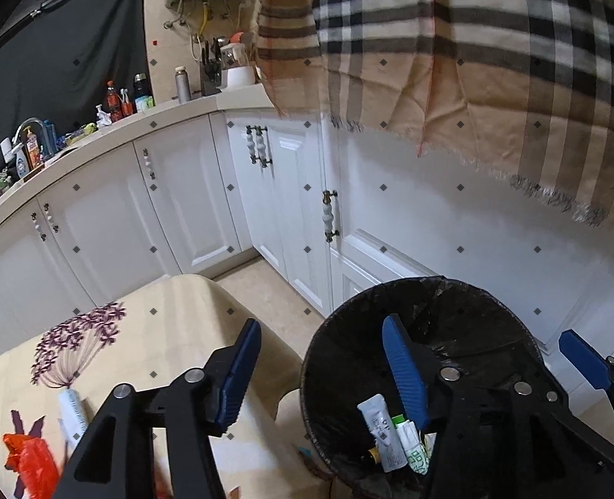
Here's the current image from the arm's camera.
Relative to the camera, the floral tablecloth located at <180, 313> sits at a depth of 214 mm.
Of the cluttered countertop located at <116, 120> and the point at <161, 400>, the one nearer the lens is the point at <161, 400>.
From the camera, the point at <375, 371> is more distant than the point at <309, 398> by 90 mm.
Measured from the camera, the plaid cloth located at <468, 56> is 156 mm away.
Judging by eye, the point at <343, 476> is 150 mm from the camera.
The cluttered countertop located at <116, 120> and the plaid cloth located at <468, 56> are 1541 mm apart.
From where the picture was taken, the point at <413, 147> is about 321 mm away.
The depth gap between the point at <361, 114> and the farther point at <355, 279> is 288 mm.
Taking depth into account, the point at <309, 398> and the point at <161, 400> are 191 mm apart.
